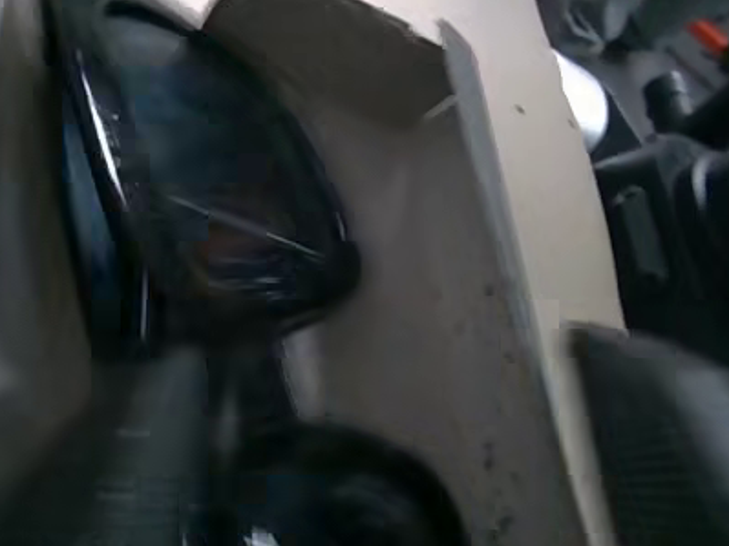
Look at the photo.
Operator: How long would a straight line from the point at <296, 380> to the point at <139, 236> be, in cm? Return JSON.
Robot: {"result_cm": 3.7}
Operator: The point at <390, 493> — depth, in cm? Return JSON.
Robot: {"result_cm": 9.9}
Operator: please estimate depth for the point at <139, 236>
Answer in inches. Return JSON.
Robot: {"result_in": 3.8}
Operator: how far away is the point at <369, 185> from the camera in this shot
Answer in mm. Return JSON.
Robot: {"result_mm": 137}
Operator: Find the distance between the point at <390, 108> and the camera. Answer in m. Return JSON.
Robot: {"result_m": 0.140}
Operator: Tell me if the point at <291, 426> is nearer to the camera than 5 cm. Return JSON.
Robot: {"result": false}
